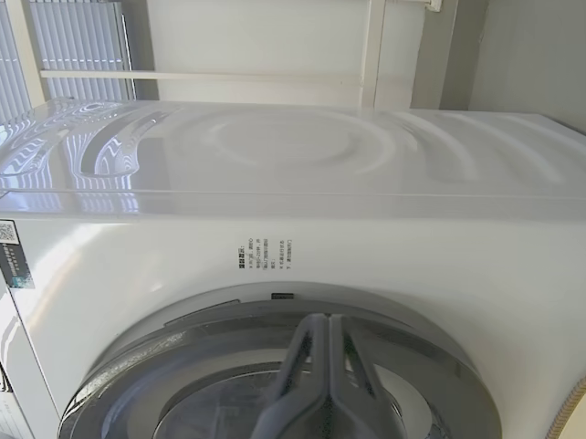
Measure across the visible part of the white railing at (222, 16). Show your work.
Physical size ≈ 75.3 cm
Endpoints: (9, 16), (383, 16)
Apparent size = 383 − 9 = 374 px
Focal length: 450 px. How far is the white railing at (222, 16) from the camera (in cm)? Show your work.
Distance = focal length × physical size / apparent size = 450 × 75.3 / 374 = 90.6 cm
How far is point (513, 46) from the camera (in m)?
0.781
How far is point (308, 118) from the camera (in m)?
0.620
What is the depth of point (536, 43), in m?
0.714
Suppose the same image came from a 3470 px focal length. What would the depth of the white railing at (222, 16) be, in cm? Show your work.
Distance = focal length × physical size / apparent size = 3470 × 75.3 / 374 = 698.6 cm
